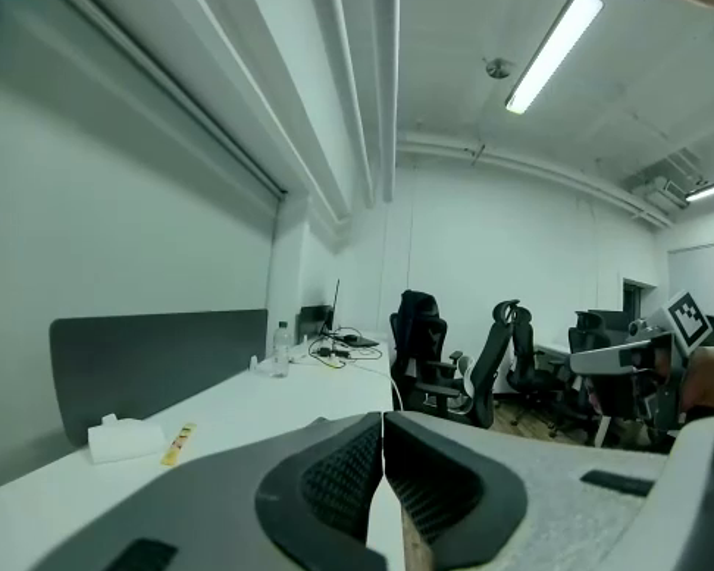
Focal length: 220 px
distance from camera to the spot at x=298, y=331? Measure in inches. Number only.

56.9

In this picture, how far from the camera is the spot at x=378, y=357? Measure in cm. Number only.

130.2

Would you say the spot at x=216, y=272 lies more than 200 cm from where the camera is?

no

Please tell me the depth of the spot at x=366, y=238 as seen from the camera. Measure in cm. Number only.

256.6

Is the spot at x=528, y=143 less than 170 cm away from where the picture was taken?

no

